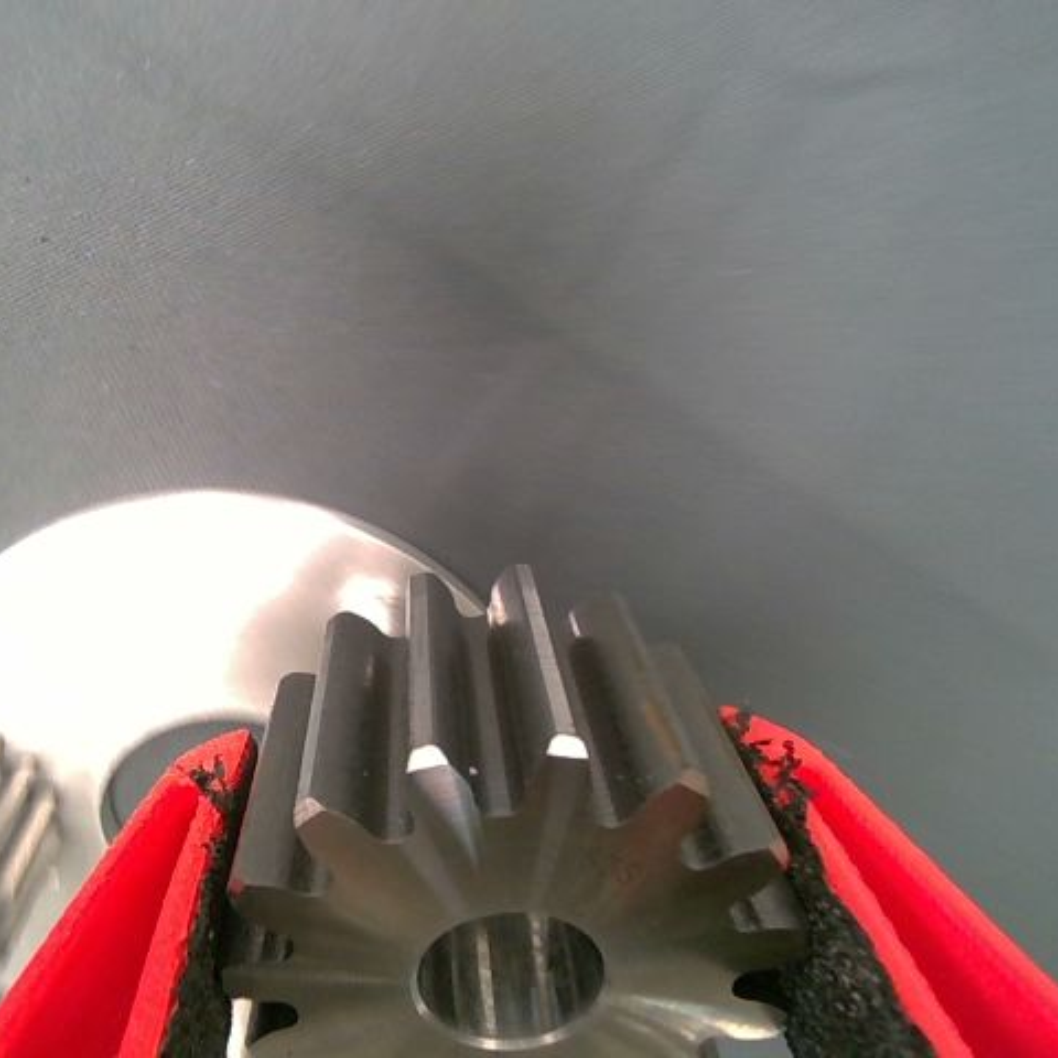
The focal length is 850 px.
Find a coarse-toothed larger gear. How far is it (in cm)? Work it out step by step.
Position in the image: (514, 847)
Edges: (247, 812), (765, 812)
Size in pixels = 765 - 247 = 518 px
Actual size ≈ 4.5 cm
Depth = focal length × actual size / size in pixels = 850 × 4.5 / 518 = 7.4 cm
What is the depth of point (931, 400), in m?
0.161
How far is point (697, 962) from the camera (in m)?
0.073
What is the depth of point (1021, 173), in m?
0.149
